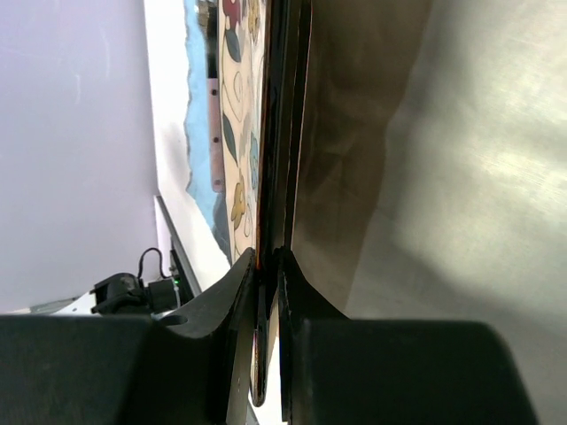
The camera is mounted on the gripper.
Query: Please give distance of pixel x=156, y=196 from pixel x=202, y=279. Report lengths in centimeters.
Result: 40.7
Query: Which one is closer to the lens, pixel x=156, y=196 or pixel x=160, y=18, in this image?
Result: pixel x=160, y=18
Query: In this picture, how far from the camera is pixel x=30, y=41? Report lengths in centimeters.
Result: 62.4
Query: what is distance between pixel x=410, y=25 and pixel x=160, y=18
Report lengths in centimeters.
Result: 53.8
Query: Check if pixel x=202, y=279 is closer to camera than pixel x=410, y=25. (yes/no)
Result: No.
